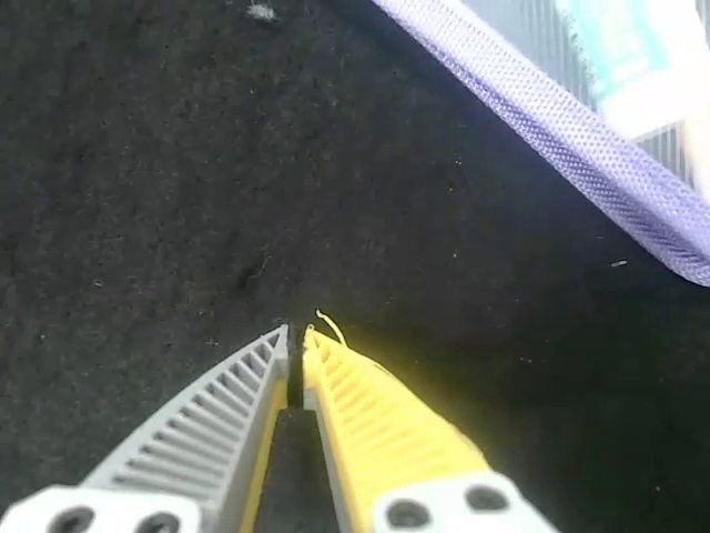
[INFO] the spot at pixel 142,462 distance from viewpoint: 8 centimeters
[INFO] the spot at pixel 452,254 distance from viewpoint: 14 centimeters
[INFO] the spot at pixel 561,368 distance from viewpoint: 13 centimeters
[INFO] the spot at pixel 622,164 distance from viewpoint: 11 centimeters
[INFO] the spot at pixel 557,501 distance from viewpoint: 13 centimeters
[INFO] the spot at pixel 275,335 distance from viewpoint: 12 centimeters
[INFO] the spot at pixel 591,501 range from camera: 13 centimeters
